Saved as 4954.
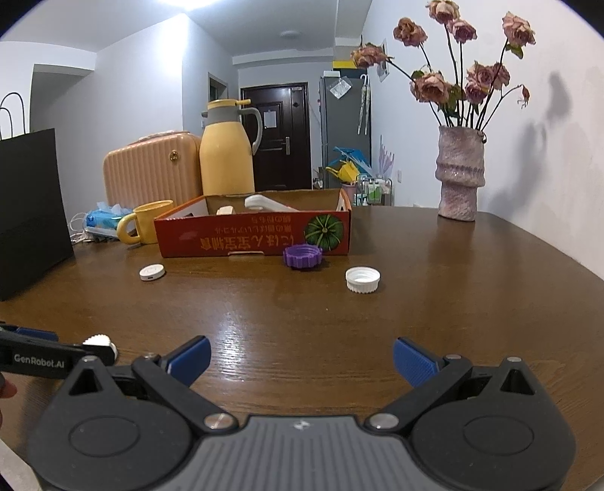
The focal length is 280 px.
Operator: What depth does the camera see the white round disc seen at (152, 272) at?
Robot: 14.9 inches
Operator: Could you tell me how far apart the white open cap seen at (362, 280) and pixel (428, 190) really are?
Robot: 50.8 inches
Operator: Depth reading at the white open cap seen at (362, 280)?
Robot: 12.6 inches
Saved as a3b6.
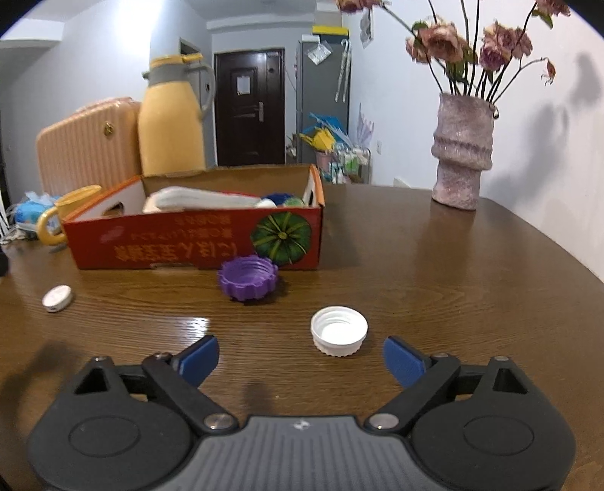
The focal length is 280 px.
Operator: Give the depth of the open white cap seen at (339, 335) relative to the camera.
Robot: 7.8 inches
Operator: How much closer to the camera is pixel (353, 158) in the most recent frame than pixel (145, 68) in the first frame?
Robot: 11.3 inches
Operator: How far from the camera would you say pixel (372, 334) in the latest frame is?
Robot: 8.5 inches
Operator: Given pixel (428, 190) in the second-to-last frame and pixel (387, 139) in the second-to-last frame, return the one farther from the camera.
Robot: Pixel (387, 139) in the second-to-last frame
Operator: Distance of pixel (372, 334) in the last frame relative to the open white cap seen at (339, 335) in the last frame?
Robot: 1.4 inches
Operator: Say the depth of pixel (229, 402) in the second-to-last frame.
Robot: 7.3 inches
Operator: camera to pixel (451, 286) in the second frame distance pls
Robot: 10.7 inches
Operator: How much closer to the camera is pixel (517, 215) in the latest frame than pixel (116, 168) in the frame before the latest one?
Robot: 3.7 inches
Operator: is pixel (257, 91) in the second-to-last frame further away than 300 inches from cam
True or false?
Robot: False
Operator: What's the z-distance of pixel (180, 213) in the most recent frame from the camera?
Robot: 10.0 inches
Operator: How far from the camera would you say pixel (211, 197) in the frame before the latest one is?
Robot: 24.7 inches
